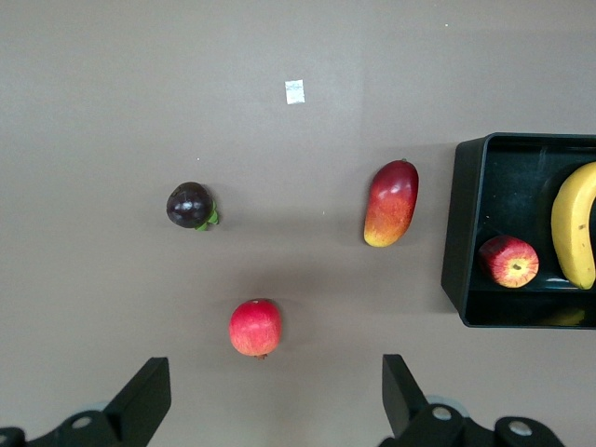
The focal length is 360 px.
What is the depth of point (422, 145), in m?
0.498
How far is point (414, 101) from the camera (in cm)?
48.4
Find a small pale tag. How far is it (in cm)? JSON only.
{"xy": [295, 91], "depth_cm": 48.2}
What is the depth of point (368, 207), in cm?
48.7
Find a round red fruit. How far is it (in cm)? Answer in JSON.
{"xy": [256, 326], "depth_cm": 49.6}
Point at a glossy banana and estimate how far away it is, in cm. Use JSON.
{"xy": [575, 224], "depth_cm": 48.8}
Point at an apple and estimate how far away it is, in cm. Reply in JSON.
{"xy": [509, 262], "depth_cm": 47.3}
